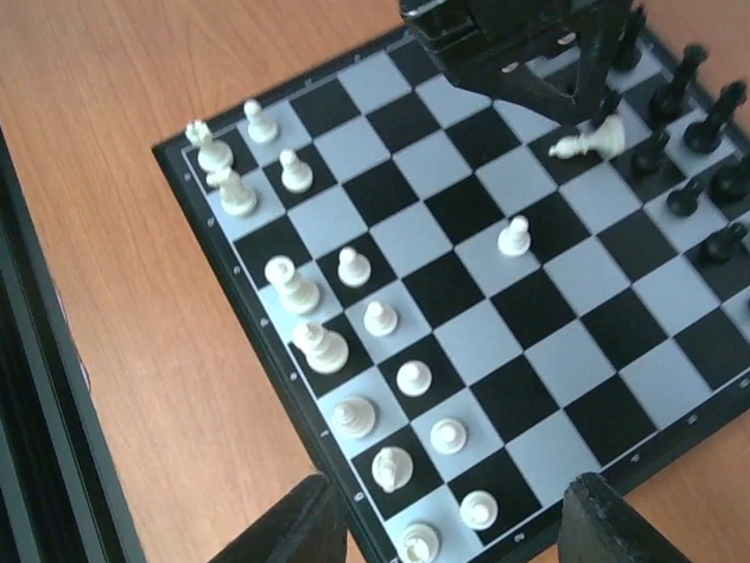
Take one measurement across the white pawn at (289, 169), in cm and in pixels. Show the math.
True span ≈ 2.0 cm
Edges: (279, 159), (308, 187)
Span in the image = √((308 - 279)² + (187 - 159)²) = 40 px
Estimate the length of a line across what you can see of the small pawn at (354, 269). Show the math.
True span ≈ 2.0 cm
Edges: (354, 248), (354, 287)
Span in the image = 287 - 248 = 39 px
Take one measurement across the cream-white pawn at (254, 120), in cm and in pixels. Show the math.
True span ≈ 2.2 cm
Edges: (244, 108), (272, 140)
Span in the image = √((272 - 244)² + (140 - 108)²) = 43 px
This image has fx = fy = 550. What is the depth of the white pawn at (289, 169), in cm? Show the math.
Depth = focal length · true span / span in the image = 550 · 2.0 / 40 = 27.5 cm
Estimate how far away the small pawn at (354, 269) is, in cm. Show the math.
Depth = focal length · true span / span in the image = 550 · 2.0 / 39 = 28.2 cm
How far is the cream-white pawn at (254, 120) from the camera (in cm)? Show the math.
Depth = focal length · true span / span in the image = 550 · 2.2 / 43 = 28.1 cm
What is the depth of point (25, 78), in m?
0.331
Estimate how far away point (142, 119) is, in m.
0.322
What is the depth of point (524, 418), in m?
0.253
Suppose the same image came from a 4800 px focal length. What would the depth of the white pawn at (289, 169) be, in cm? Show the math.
Depth = focal length · true span / span in the image = 4800 · 2.0 / 40 = 240.0 cm
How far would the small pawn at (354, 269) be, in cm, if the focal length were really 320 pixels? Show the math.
Depth = focal length · true span / span in the image = 320 · 2.0 / 39 = 16.4 cm
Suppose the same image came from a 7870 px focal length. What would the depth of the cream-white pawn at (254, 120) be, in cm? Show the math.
Depth = focal length · true span / span in the image = 7870 · 2.2 / 43 = 402.7 cm
